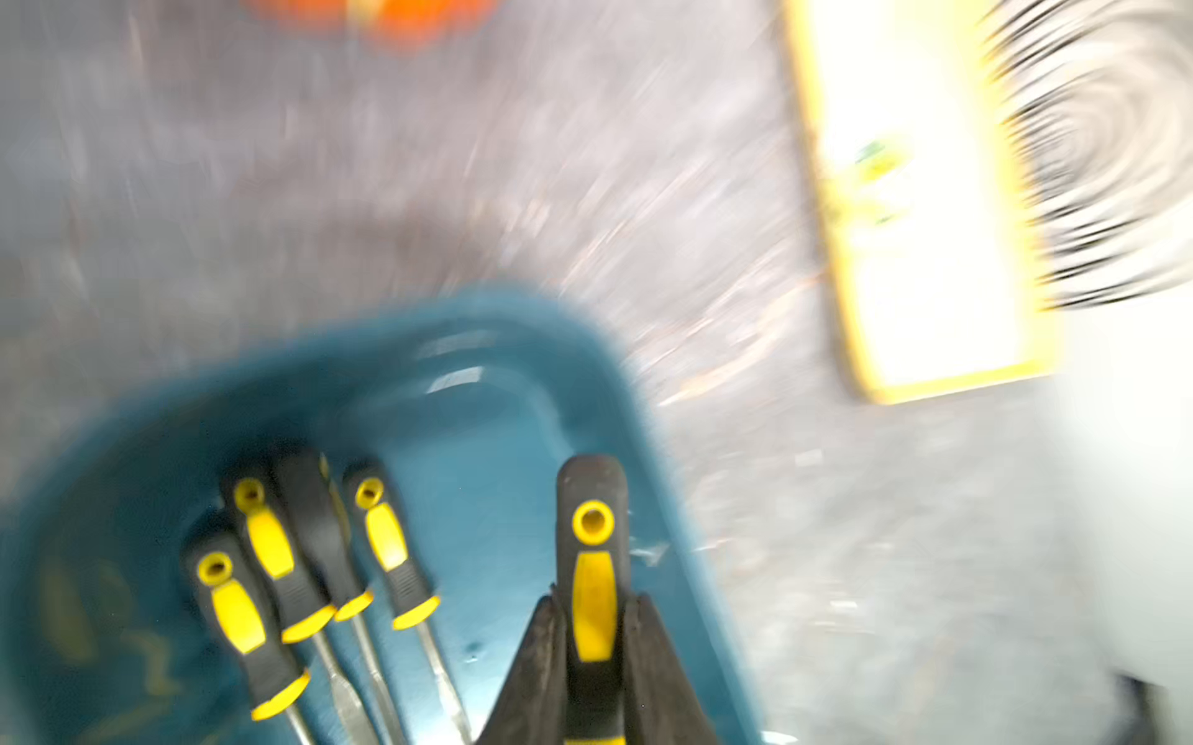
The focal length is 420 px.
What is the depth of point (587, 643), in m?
0.082
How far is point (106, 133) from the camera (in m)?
0.156
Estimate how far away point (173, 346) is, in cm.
15.6
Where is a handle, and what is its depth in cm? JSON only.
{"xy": [230, 593], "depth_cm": 14.0}
